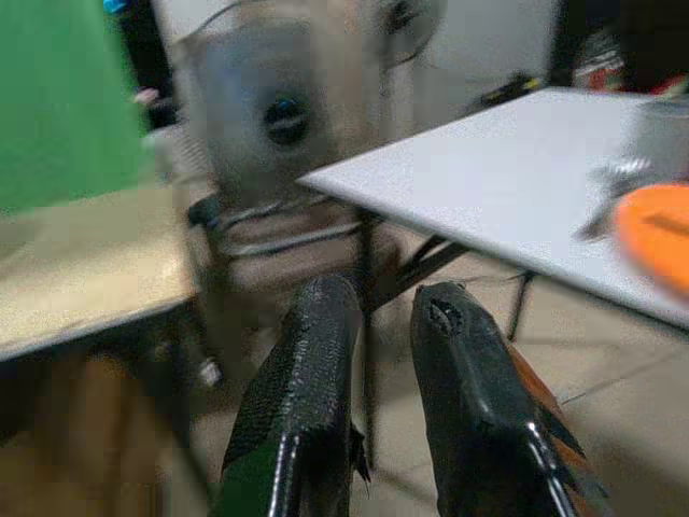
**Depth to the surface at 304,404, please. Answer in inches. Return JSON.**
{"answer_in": 2.4}

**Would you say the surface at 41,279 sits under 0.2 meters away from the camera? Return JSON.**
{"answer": false}

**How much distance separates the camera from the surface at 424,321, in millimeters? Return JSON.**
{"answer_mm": 85}

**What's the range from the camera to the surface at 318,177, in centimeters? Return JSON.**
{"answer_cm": 61.9}

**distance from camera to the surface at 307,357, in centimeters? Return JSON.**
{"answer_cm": 6.8}

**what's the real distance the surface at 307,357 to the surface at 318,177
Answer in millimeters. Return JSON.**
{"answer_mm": 568}

